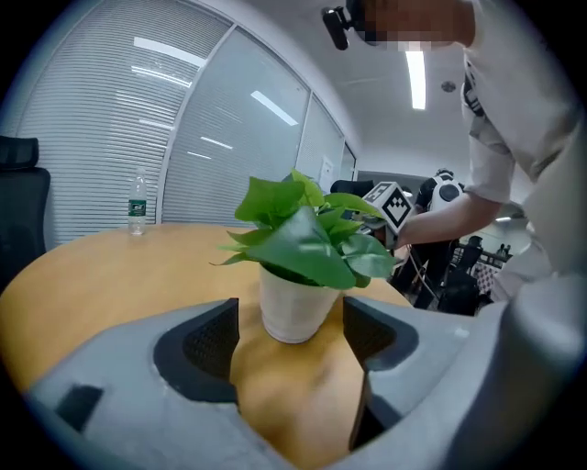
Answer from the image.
Prompt: what's the real distance the surface at (327, 108) to the white flower pot at (296, 308)
Measure in m.
Response: about 2.375 m

Prompt: Pick the nearer of the white flower pot at (296, 308) and the surface at (268, 155).
Response: the white flower pot at (296, 308)

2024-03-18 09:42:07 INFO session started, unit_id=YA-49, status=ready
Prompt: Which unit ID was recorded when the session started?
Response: The unit ID recorded was YA-49.

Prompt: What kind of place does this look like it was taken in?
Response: It looks like an office with glass partitions and blinds.

Prompt: Estimate the camera's range to the surface at (388, 166). Measure in m.
Response: about 2.592 m

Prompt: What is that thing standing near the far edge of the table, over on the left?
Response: A clear plastic bottle

Prompt: Depth reading at the surface at (361, 146), in m?
Response: about 2.880 m

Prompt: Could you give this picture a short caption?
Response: Gripper reaching for a leafy potted plant

